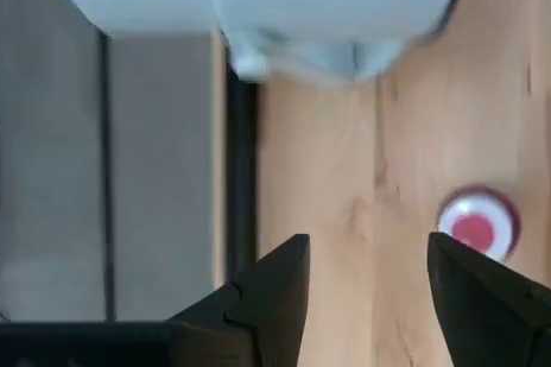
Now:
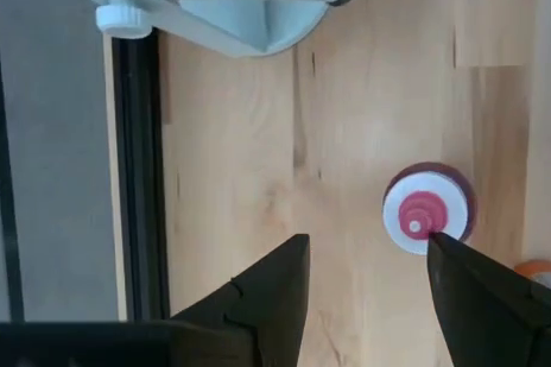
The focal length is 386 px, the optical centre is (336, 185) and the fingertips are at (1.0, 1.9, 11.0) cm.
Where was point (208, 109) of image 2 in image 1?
[300, 134]
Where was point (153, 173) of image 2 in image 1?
[251, 191]
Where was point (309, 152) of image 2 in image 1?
[389, 171]
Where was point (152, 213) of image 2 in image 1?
[249, 227]
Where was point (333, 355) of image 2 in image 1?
[408, 363]
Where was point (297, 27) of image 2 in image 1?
[383, 61]
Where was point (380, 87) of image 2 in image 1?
[457, 112]
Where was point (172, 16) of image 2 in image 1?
[284, 58]
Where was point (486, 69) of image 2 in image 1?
out of view
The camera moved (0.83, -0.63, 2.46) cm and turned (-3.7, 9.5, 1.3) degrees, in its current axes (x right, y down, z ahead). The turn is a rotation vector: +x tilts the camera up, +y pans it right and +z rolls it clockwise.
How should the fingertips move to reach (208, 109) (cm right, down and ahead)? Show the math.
In image 1: (300, 134)
Lens distortion: small
With the camera's turn undone = (300, 134) rotated by (3.7, -9.5, -1.3) degrees = (232, 108)
Parallax in x = 232 − 208 = 24 px
Pixels from centre = 232 − 336 = -104 px
Depth = (focal length × move right − pixels from centre × move ahead) ÷ parallax = (386 × 0.83 − (-104) × 2.46) ÷ 24 = (320.38 − (-255.84)) ÷ 24 = 576.22 ÷ 24 = 24.0 cm
Right of the camera = (x − centre x) × depth ÷ focal length = (208 − 336) × 24.0 ÷ 386 = -8.0 cm
Down from the camera = (y − centre y) × depth ÷ focal length = (109 − 185) × 24.0 ÷ 386 = -4.7 cm
Offset = (right, down, depth) − fingertips = (-8.0, -4.7, 24.0) − (1.0, 1.9, 11.0) = (-9.0, -6.6, 13.0) cm
Is that point where the fingertips would close? no
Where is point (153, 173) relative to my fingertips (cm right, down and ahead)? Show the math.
In image 1: (251, 191)
Lens distortion: small
With the camera's turn undone = (251, 191) rotated by (3.7, -9.5, -1.3) degrees = (180, 168)
Parallax in x = 180 − 153 = 27 px
Pixels from centre = 180 − 336 = -156 px
Depth = (focal length × move right − pixels from centre × move ahead) ÷ parallax = (386 × 0.83 − (-156) × 2.46) ÷ 27 = (320.38 − (-383.76)) ÷ 27 = 704.14 ÷ 27 = 26.1 cm
Right of the camera = (x − centre x) × depth ÷ focal length = (153 − 336) × 26.1 ÷ 386 = -12.4 cm
Down from the camera = (y − centre y) × depth ÷ focal length = (173 − 185) × 26.1 ÷ 386 = -0.8 cm
Offset = (right, down, depth) − fingertips = (-12.4, -0.8, 26.1) − (1.0, 1.9, 11.0) = (-13.4, -2.7, 15.1) cm
Is that point where the fingertips would close? no
